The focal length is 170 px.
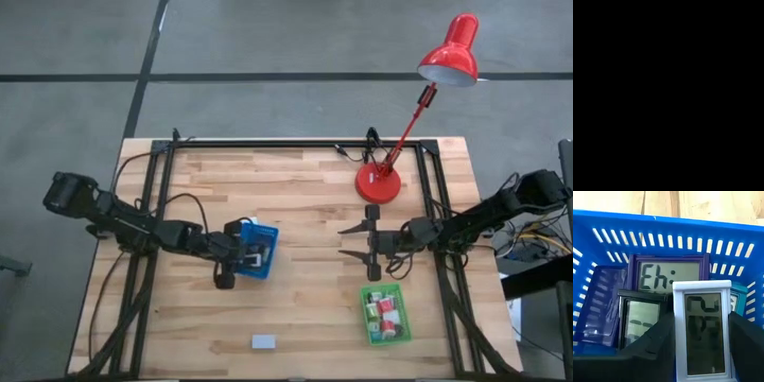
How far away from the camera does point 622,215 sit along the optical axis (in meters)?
0.115

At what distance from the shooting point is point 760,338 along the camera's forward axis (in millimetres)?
66

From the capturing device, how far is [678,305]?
9.8cm

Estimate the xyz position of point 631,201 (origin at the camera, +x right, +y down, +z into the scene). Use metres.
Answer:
(-0.046, -0.106, 0.221)

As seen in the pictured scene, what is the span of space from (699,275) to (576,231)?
0.093 meters

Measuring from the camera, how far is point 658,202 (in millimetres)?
215

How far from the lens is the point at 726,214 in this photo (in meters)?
0.194

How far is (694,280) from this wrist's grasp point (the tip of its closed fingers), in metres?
0.025

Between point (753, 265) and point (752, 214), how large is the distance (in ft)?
0.330

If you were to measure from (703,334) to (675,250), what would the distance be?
6.4 cm

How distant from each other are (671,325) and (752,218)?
0.170 metres

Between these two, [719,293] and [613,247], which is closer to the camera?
[719,293]

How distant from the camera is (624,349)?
0.206 feet

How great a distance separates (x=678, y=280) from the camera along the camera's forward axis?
0.111 metres

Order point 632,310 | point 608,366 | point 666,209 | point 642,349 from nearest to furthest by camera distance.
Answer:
1. point 608,366
2. point 642,349
3. point 632,310
4. point 666,209

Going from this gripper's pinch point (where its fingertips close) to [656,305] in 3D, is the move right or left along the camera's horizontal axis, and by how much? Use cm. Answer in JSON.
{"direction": "left", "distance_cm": 3.0}

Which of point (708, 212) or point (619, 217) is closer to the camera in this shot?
point (619, 217)

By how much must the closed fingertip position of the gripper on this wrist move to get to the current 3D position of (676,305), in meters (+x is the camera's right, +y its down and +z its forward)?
(-0.017, -0.009, -0.009)

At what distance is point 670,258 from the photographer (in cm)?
11.3

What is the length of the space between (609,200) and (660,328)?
0.678ft

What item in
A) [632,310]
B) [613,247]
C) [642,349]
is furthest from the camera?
[613,247]

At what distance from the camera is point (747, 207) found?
196mm

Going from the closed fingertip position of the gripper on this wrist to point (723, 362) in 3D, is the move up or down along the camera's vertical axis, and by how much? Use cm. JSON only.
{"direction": "down", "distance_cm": 2.4}

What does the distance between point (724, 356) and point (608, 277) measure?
4.31 inches

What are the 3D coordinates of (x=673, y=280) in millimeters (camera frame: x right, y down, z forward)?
(4, -4, 112)

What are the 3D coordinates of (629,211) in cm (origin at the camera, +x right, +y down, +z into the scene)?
(-4.6, -9.0, 21.3)
